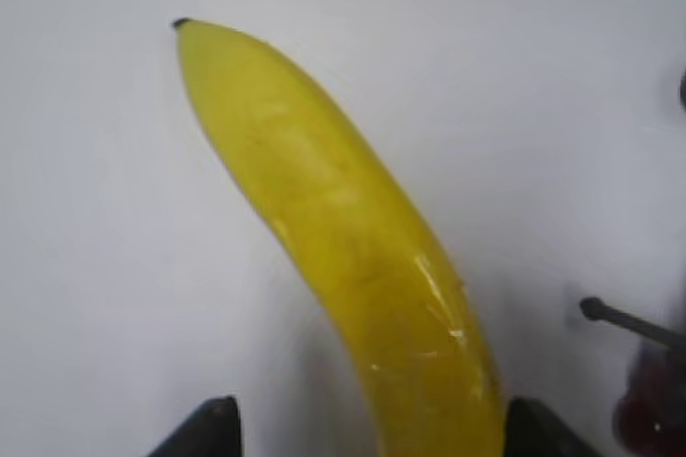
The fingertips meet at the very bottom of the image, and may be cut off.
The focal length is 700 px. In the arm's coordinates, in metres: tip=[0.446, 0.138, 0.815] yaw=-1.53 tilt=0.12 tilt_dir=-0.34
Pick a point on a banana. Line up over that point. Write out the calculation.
Banana: pixel (357, 271)
Where the gripper would land: (369, 410)
Offset right in the image ≈ -0.002 m
Offset up in the image ≈ 0.027 m
Image right, in the arm's axes = (cos(yaw), sin(yaw)) = (cos(-1.53), sin(-1.53)) = (0.041, -0.999)
Image up, in the arm's axes = (-sin(yaw), cos(yaw)) = (0.999, 0.041)
Move = offset right × image right + offset up × image up = -0.002 × (0.041, -0.999) + 0.027 × (0.999, 0.041) = (0.027, 0.003) m
Target = tip + move = (0.446, 0.138) + (0.027, 0.003) = (0.473, 0.141) m
Length of the move = √(0.027² + 0.003²) = 0.027 m
Lined up before the move (within 0.02 m)? 0.027 ≥ 0.02, so no
